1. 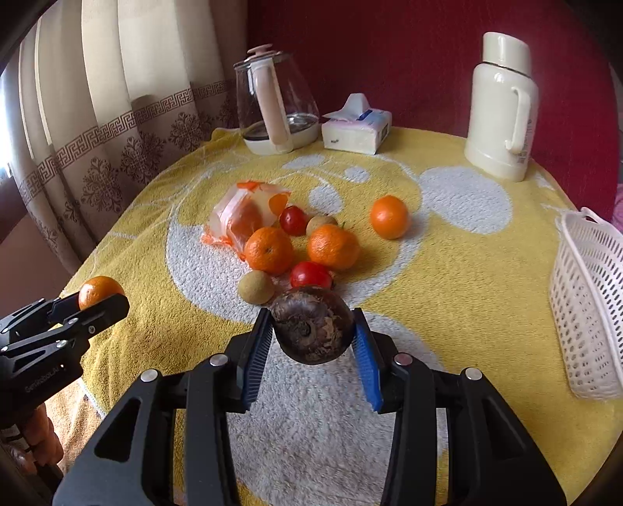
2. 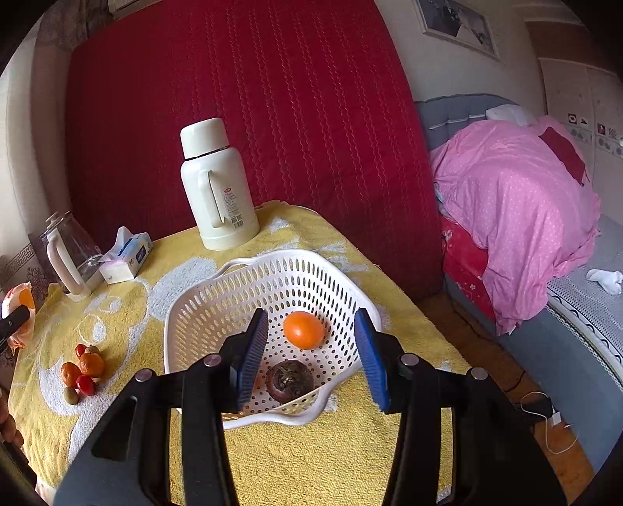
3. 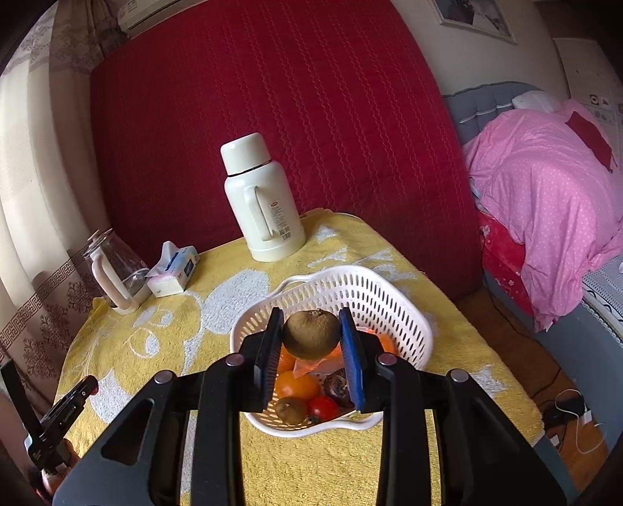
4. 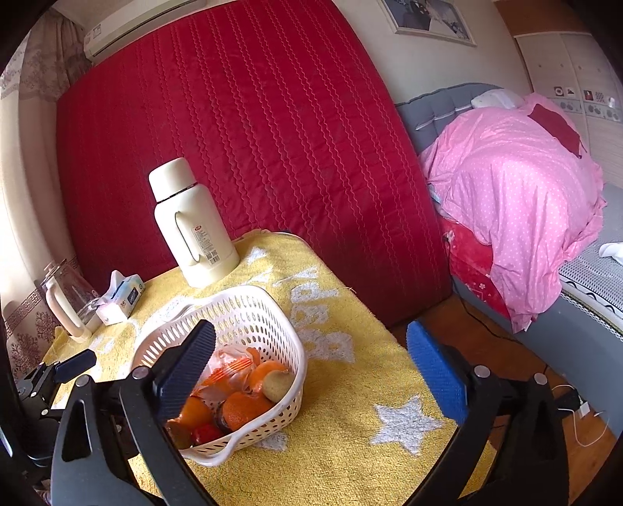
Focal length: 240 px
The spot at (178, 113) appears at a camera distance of 79 cm.
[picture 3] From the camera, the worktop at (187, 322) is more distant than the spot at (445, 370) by 17 cm.
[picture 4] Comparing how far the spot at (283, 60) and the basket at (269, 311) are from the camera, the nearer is the basket at (269, 311).
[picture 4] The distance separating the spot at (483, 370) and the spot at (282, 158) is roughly 96 cm.
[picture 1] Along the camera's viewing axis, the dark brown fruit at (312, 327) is 10 cm out.
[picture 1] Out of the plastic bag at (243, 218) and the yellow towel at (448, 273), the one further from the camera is the plastic bag.
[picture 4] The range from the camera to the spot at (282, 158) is 91 cm.
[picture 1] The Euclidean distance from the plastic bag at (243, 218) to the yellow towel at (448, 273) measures 18 cm.
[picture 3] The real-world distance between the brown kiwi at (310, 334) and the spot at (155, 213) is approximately 111 cm.
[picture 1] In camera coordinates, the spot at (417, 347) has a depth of 14 cm.
